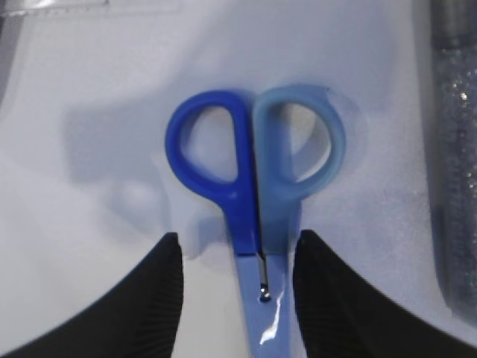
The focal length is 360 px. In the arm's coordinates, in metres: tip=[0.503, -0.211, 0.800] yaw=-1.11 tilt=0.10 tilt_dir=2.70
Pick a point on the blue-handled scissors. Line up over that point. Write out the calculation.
Blue-handled scissors: at (254, 176)
Where the gripper would land: (236, 241)
Gap right in the picture ≈ 0.005 m
Gap up in the picture ≈ 0.023 m
Picture right, in the arm's axes = (cos(yaw), sin(yaw)) = (cos(-1.11), sin(-1.11)) = (0.445, -0.896)
Picture up, in the arm's axes = (-sin(yaw), cos(yaw)) = (0.896, 0.445)
Move = gap right × picture right + gap up × picture up = 0.005 × (0.445, -0.896) + 0.023 × (0.896, 0.445) = (0.023, 0.006) m
New position = tip + move = (0.503, -0.211) + (0.023, 0.006) = (0.526, -0.205) m
Distance to move = √(0.023² + 0.006²) = 0.024 m
Already lined up (within 0.02 m)? 0.024 ≥ 0.02, so no
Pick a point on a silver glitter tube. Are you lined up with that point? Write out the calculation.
Silver glitter tube: at (455, 148)
Where the gripper would land: (236, 241)
Gap right in the picture ≈ 0.059 m
Gap up in the picture ≈ 0.036 m
Picture right, in the arm's axes = (cos(yaw), sin(yaw)) = (cos(-1.11), sin(-1.11)) = (0.445, -0.896)
Picture up, in the arm's axes = (-sin(yaw), cos(yaw)) = (0.896, 0.445)
Move = gap right × picture right + gap up × picture up = 0.059 × (0.445, -0.896) + 0.036 × (0.896, 0.445) = (0.059, -0.037) m
New position = tip + move = (0.503, -0.211) + (0.059, -0.037) = (0.562, -0.248) m
Distance to move = √(0.059² + (-0.037)²) = 0.070 m
Lined up (within 0.02 m)? 0.070 ≥ 0.02, so no
